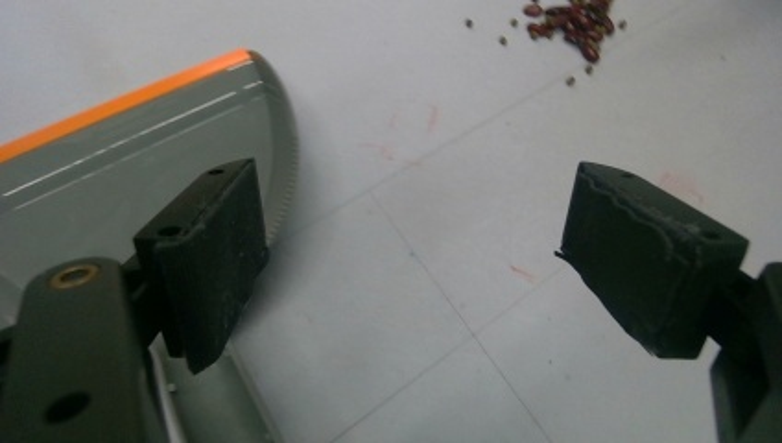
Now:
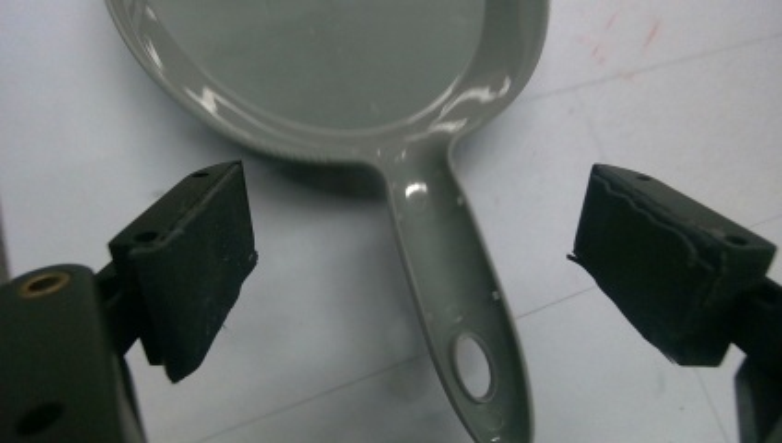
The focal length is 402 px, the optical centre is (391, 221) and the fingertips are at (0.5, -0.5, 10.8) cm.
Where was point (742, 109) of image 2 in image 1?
[530, 160]
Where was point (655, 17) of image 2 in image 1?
[432, 104]
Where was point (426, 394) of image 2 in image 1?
out of view
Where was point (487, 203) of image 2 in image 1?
[301, 325]
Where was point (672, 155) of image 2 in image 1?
[474, 223]
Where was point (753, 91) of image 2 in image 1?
[536, 141]
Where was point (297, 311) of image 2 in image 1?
out of view
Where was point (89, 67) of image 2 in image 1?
out of view
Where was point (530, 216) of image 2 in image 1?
[346, 326]
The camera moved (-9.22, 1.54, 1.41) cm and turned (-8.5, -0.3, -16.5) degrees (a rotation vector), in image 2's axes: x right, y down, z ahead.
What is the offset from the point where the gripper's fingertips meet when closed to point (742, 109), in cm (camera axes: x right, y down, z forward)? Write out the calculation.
Same point in image 1: (530, 160)
Lens distortion: small
With the camera's turn undone = (530, 160) rotated by (8.5, 0.3, 16.5) degrees = (557, 142)
Parallax in x = 557 - 742 = -185 px
Pixels from centre = 557 - 391 = 166 px
Depth = (focal length * move right - pixels from centre * move ahead) / parallax = (402 * (-9.22) - 166 * 1.41) / (-185) = (-3706.44 - 234.06) / (-185) = -3940.5 / (-185) = 21.3 cm
Right of the camera ~ 18.8 cm
Down from the camera ~ -6.0 cm
Offset = (right, down, depth) - fingertips = (18.8, -6.0, 21.3) - (0.5, -0.5, 10.8) = (18.3, -5.5, 10.5) cm
Between the fingers? no
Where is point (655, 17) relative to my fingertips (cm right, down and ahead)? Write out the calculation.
Same point in image 1: (432, 104)
Lens distortion: small
With the camera's turn undone = (432, 104) rotated by (8.5, 0.3, 16.5) degrees = (479, 55)
Parallax in x = 479 - 655 = -176 px
Pixels from centre = 479 - 391 = 88 px
Depth = (focal length * move right - pixels from centre * move ahead) / parallax = (402 * (-9.22) - 88 * 1.41) / (-176) = (-3706.44 - 124.08) / (-176) = -3830.52 / (-176) = 21.8 cm
Right of the camera ~ 14.5 cm
Down from the camera ~ -11.2 cm
Offset = (right, down, depth) - fingertips = (14.5, -11.2, 21.8) - (0.5, -0.5, 10.8) = (14.0, -10.7, 11.0) cm
Between the fingers? no
